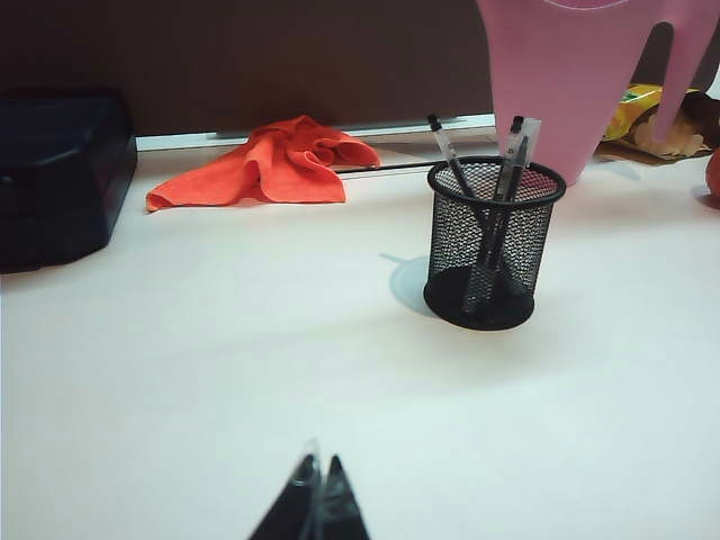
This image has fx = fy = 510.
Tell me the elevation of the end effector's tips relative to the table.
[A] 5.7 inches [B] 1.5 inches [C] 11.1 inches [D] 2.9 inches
[A]
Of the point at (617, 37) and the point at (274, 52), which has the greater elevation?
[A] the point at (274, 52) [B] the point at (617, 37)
[B]
